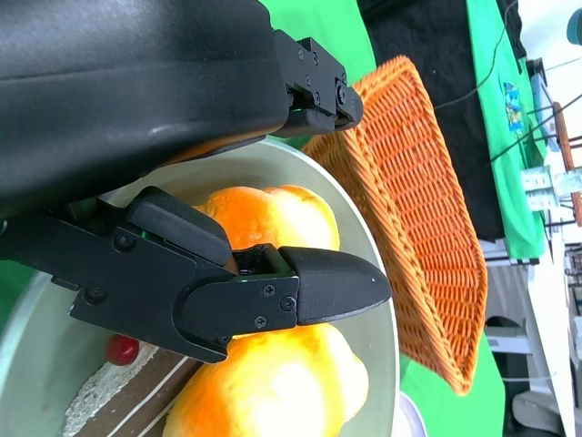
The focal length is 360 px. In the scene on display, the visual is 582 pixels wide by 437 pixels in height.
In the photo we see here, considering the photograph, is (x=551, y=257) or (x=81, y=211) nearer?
(x=81, y=211)

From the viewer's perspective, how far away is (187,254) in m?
0.077

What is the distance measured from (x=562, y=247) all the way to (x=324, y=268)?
68.45 inches

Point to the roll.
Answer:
[274, 214]

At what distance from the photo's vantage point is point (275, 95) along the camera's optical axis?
0.248ft

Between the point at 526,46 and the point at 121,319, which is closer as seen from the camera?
the point at 121,319

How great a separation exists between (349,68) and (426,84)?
0.427 meters

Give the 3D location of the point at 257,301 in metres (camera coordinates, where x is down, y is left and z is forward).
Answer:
(0.018, 0.009, 0.080)

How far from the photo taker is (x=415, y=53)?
779 mm

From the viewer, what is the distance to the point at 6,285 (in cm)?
15.9

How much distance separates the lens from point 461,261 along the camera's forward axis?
0.440 meters

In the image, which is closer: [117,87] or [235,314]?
[117,87]

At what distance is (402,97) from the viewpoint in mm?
380

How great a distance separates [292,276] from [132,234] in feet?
0.116

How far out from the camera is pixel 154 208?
0.240ft

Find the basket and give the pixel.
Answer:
[423,209]

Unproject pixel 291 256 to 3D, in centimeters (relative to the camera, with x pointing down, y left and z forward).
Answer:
(0.9, 0.1, 9.0)

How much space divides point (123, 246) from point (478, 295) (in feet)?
1.430

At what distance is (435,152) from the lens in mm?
398
